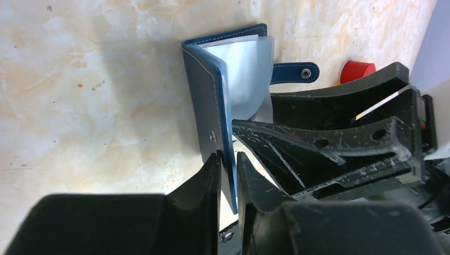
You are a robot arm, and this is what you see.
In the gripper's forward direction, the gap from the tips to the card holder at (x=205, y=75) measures 2 centimeters.
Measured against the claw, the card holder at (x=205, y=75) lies left.
